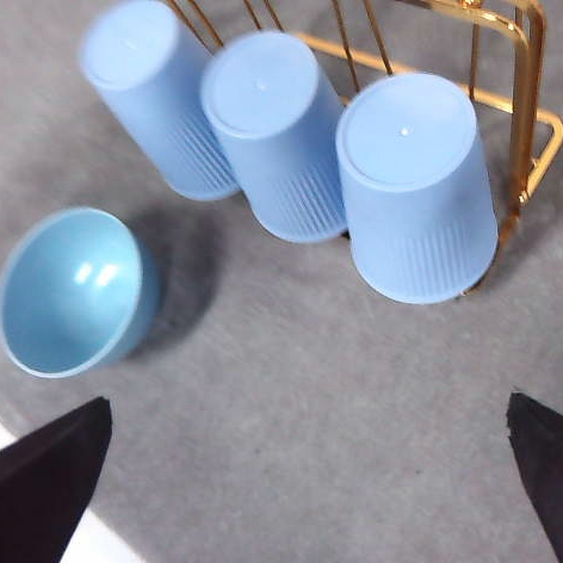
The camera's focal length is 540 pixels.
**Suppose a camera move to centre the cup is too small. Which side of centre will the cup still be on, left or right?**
right

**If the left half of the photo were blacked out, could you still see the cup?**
yes

